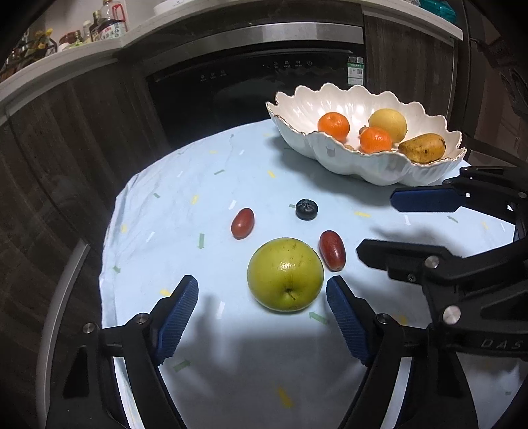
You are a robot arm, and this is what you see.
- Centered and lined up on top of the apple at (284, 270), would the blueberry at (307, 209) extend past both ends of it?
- No
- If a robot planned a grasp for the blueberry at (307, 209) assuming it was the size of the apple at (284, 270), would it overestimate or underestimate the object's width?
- Overestimate
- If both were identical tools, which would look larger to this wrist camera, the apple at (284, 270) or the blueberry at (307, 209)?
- The apple
